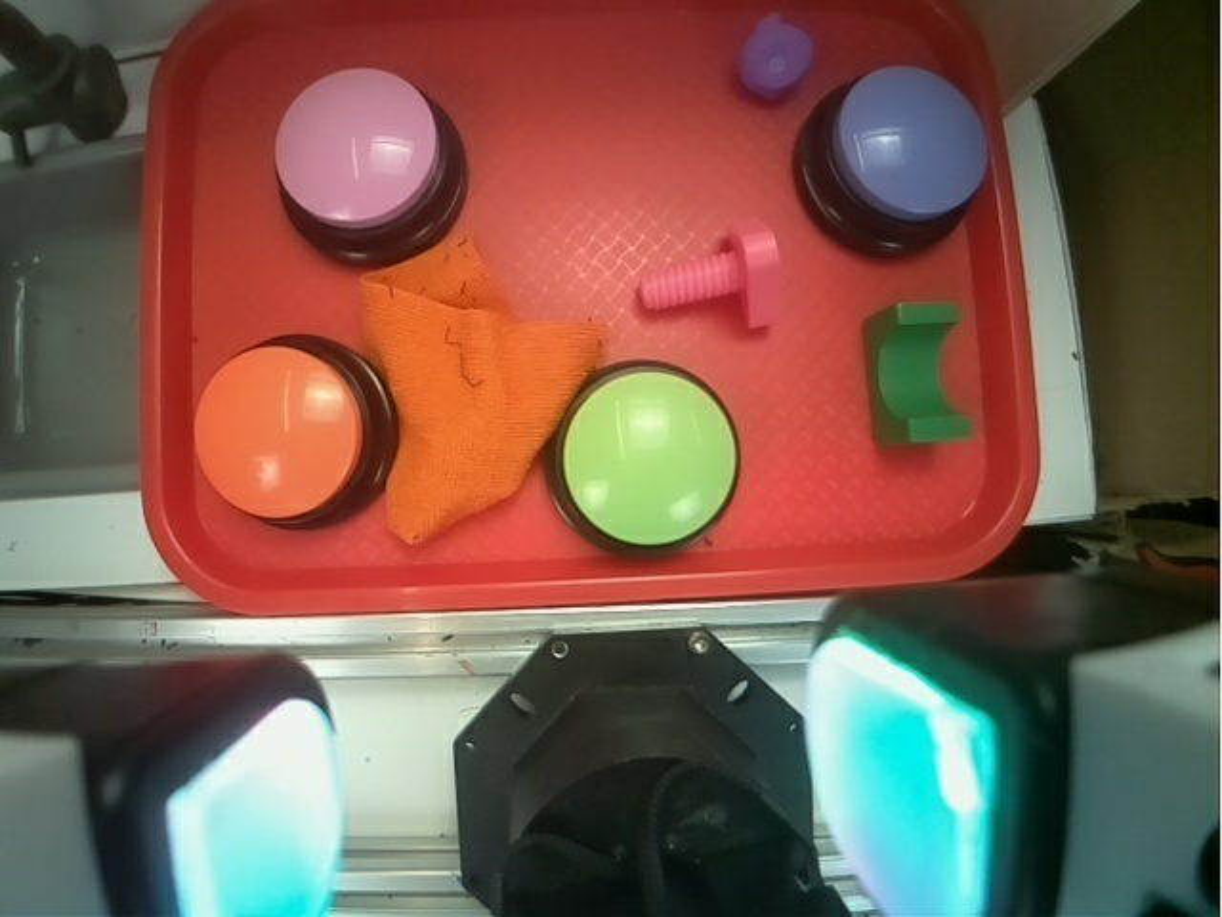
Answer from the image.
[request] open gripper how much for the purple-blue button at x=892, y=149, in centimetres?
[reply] Approximately 6.9 cm.
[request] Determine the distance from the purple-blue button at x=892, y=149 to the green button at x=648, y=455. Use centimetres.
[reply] ~16.6 cm
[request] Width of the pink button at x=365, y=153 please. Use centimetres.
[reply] roughly 6.4 cm
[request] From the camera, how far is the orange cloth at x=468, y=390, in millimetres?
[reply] I'd say 243 mm.
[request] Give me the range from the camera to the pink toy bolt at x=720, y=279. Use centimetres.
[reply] I'd say 26.3 cm.
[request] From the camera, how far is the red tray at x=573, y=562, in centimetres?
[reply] 27.0 cm or so.
